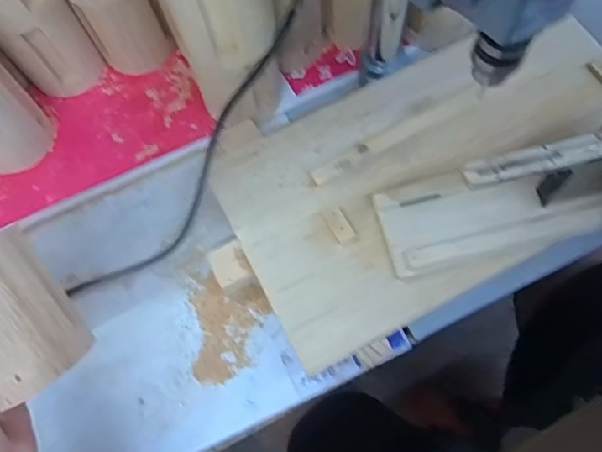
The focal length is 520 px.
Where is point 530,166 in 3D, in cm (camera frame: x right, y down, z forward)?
(16.0, -4.1, 36.3)

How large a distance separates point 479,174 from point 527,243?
9.5 cm

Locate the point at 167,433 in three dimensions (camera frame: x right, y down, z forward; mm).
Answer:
(-110, 170, 428)

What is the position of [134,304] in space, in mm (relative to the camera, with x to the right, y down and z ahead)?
(-148, 70, 466)

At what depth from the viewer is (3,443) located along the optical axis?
0.334 m

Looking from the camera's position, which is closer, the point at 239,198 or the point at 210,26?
the point at 210,26

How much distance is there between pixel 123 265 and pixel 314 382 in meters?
0.206

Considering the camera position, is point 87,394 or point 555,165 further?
point 87,394

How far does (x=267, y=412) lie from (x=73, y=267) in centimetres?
22.3

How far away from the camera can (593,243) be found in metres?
0.449

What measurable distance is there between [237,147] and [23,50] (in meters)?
0.214

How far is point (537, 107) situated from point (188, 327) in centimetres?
37.0

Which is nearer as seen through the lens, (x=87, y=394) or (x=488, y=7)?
(x=488, y=7)

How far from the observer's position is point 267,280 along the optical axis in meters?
0.433

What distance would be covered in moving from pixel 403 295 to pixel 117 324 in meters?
0.248

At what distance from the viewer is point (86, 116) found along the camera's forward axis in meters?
0.541

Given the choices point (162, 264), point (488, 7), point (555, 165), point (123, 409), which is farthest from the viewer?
point (162, 264)

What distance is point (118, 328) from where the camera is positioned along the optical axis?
456 mm

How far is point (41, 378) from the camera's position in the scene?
12.96 inches

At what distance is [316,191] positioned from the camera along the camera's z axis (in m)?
0.457

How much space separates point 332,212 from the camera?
44.7 cm

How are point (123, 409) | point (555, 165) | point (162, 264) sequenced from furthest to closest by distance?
point (162, 264)
point (123, 409)
point (555, 165)

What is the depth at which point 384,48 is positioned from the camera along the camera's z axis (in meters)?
0.491
